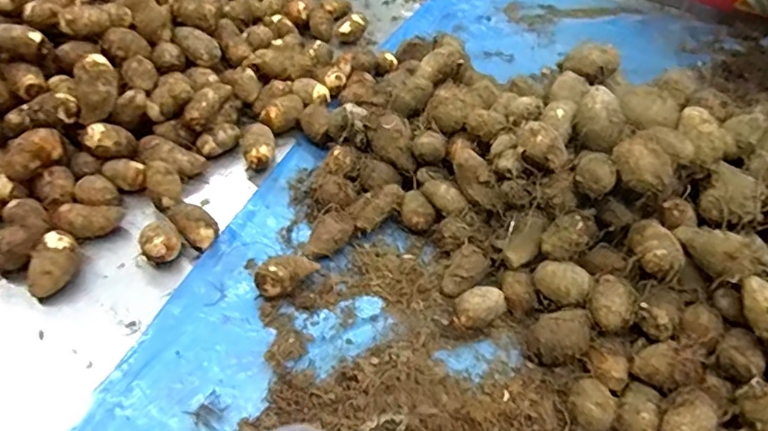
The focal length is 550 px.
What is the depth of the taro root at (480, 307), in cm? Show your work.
Edge pixels: (454, 307), (506, 307)
True size ≈ 4.8 cm
Apparent size = 506 - 454 = 52 px
Depth = focal length × true size / apparent size = 550 × 4.8 / 52 = 50.8 cm
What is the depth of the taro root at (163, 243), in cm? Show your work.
Edge pixels: (162, 218), (162, 263)
True size ≈ 4.4 cm
Apparent size = 263 - 218 = 45 px
Depth = focal length × true size / apparent size = 550 × 4.4 / 45 = 53.8 cm
